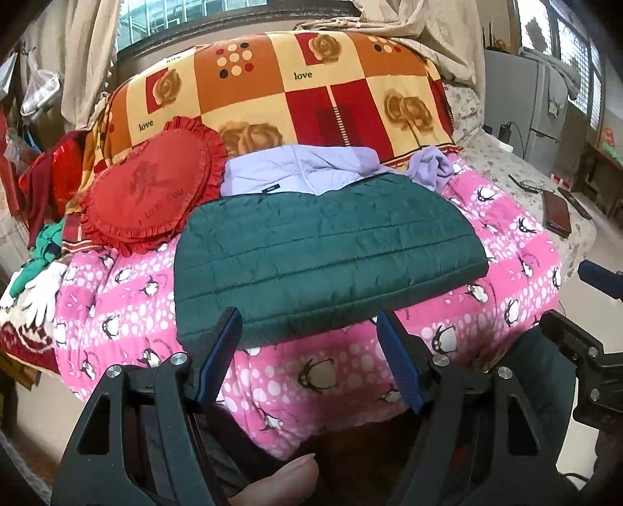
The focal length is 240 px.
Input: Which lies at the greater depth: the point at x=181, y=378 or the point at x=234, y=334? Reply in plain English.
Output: The point at x=234, y=334 is farther.
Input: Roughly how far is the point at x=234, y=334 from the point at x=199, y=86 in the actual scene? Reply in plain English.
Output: That's roughly 758 millimeters.
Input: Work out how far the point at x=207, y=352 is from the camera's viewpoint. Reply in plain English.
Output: 81 millimeters or so.
